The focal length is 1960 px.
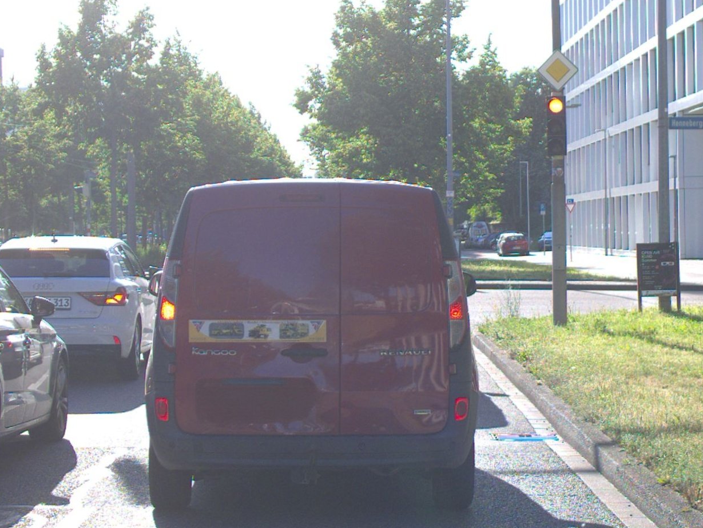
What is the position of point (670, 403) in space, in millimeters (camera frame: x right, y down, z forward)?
(2475, 1076, 15178)

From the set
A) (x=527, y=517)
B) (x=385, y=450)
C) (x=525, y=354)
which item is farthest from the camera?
(x=525, y=354)

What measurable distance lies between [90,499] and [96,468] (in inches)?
58.4

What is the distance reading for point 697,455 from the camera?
11.8 meters

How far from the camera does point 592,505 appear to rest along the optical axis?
436 inches

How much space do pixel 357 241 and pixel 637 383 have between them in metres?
7.38

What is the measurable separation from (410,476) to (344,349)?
2.52ft

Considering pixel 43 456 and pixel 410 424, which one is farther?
pixel 43 456

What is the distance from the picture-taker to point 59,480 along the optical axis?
39.3 feet

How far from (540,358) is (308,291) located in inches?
423

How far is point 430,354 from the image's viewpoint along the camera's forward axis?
1001 centimetres

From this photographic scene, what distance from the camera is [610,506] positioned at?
10.9 meters

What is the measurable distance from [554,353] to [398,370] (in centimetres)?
1147

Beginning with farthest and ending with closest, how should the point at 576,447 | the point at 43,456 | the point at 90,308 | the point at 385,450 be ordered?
the point at 90,308, the point at 576,447, the point at 43,456, the point at 385,450

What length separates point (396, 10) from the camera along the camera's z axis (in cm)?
7093

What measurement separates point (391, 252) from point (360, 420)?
2.83ft

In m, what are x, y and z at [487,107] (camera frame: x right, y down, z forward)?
(4.90, -5.59, 70.40)

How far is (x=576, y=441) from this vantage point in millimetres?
14605

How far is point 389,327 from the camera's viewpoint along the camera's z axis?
9.96 m

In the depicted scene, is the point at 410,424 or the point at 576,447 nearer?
the point at 410,424

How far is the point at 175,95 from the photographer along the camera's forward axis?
2800 inches

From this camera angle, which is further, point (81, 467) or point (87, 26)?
point (87, 26)

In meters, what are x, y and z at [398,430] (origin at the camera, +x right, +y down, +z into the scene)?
(0.24, 0.84, 9.98)
